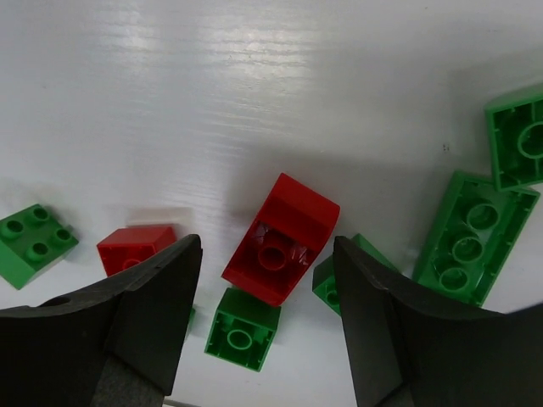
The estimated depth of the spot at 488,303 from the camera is 16.4 centimeters.
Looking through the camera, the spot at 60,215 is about 18.4 centimeters away.
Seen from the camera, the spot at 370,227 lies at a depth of 15.9 centimeters.
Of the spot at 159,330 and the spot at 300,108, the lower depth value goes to the spot at 159,330.
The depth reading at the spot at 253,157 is 15.5 centimeters.
